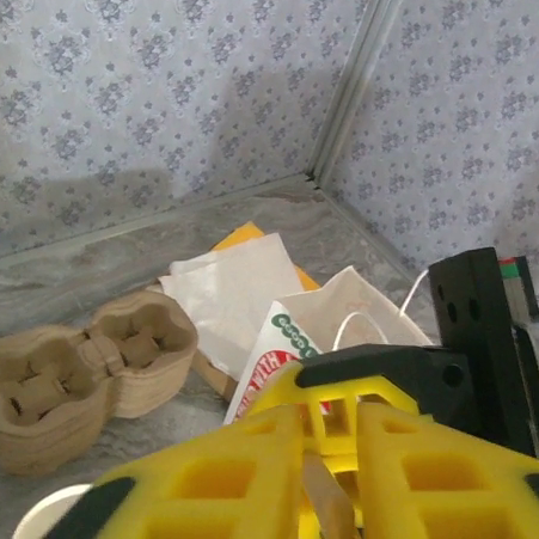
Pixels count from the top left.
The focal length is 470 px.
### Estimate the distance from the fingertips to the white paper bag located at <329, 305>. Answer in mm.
430

